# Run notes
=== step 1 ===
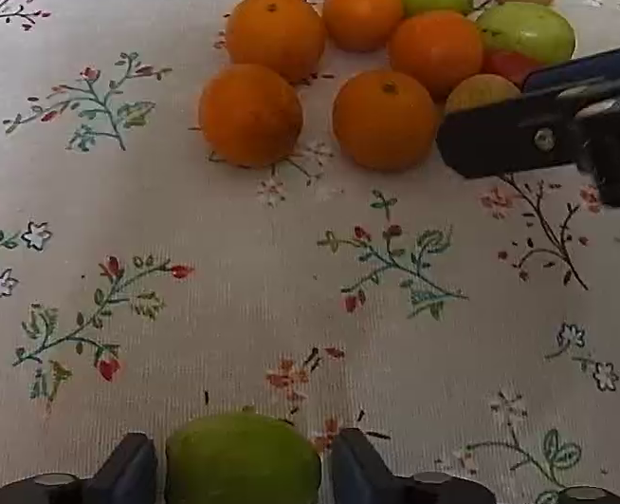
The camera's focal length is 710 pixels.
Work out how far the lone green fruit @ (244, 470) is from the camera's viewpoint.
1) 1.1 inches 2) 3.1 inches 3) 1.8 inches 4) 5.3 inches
4

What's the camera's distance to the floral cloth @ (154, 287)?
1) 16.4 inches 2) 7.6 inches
2

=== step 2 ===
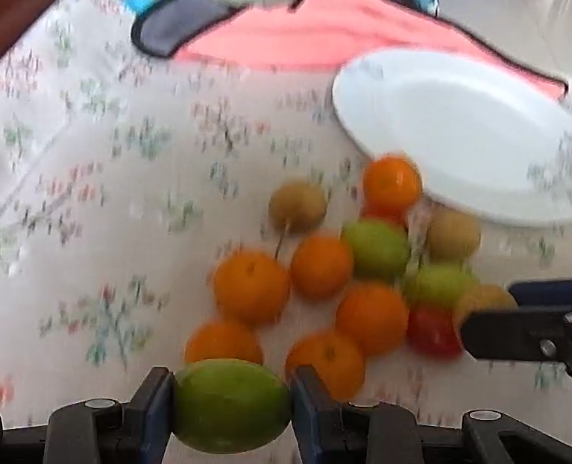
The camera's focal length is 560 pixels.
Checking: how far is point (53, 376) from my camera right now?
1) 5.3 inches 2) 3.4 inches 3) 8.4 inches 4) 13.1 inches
3

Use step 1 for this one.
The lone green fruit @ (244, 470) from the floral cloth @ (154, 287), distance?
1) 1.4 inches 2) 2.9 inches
2

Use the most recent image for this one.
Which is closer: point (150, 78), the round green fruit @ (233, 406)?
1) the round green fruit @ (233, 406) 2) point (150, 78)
1

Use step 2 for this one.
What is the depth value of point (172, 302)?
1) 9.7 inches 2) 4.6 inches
1

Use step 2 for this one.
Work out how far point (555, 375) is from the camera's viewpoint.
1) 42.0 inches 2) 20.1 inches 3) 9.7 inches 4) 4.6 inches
3

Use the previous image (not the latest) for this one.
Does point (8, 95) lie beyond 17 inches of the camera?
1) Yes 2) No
2

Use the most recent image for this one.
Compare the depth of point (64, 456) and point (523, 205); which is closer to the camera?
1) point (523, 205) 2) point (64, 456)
2

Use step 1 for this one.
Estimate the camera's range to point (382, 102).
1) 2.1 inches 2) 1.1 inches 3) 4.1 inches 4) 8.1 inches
4

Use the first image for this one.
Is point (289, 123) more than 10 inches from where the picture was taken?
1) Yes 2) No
2

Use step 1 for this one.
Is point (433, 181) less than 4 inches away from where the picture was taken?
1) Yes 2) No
2

